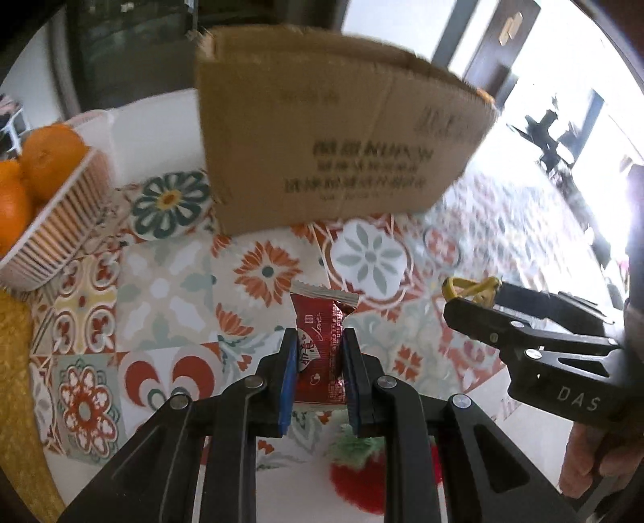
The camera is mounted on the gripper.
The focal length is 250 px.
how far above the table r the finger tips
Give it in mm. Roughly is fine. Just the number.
51
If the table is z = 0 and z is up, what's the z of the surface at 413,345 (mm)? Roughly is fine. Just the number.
0
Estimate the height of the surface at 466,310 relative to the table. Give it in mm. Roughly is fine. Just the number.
84
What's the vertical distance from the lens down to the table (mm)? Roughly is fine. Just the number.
181
